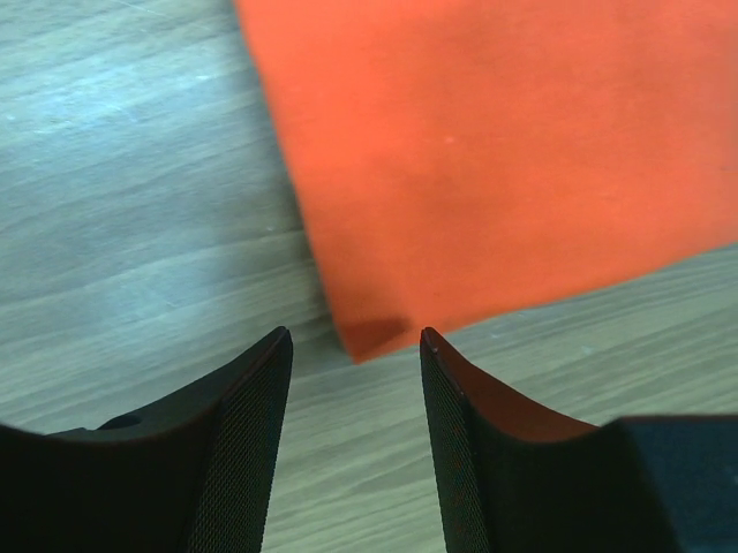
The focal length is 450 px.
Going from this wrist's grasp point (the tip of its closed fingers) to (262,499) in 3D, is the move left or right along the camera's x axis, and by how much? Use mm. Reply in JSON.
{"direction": "left", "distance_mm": 21}

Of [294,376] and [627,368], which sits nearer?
[294,376]

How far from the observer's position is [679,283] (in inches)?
7.54

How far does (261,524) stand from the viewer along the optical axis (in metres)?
0.108

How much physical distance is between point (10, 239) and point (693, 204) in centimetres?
23.3

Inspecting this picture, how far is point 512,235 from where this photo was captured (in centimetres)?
15.9

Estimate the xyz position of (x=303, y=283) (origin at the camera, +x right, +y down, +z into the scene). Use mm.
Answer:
(-24, 0, 161)

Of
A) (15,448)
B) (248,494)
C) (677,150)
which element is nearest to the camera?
(15,448)

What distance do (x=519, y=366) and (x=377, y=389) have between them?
0.203ft

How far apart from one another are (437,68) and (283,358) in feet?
0.323

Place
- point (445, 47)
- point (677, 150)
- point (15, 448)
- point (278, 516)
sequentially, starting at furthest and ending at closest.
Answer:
point (278, 516) → point (677, 150) → point (445, 47) → point (15, 448)

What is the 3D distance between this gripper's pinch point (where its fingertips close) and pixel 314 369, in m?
0.035

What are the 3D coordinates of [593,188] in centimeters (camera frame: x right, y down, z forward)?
(7.8, -3.3, 15.8)

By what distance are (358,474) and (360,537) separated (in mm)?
40

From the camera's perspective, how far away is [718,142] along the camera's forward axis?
0.523 feet

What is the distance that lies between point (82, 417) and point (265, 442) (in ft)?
0.323

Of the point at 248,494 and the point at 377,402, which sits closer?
the point at 248,494

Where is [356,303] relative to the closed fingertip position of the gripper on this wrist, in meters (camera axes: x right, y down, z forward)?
(0.000, -0.009, 0.011)

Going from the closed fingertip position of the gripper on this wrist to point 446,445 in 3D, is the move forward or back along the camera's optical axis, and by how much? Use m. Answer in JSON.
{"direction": "back", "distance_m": 0.053}

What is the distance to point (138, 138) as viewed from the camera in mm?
134

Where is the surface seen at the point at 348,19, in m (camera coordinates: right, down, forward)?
(-0.007, -0.075, 0.127)

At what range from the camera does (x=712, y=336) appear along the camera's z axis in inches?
8.13

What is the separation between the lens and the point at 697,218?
16.6cm

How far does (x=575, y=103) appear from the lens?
5.77 inches

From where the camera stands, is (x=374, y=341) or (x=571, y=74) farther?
(x=374, y=341)

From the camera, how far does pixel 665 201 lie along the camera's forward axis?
6.39 inches

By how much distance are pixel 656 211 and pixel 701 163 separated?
0.023 metres
